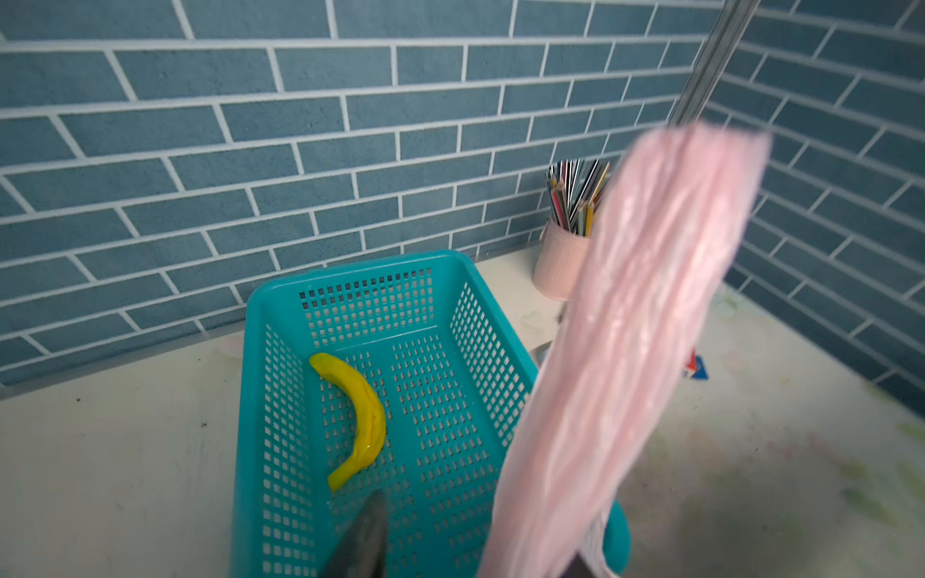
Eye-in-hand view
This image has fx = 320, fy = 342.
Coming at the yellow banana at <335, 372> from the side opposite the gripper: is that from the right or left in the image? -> left
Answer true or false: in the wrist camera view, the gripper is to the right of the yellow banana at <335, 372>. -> true
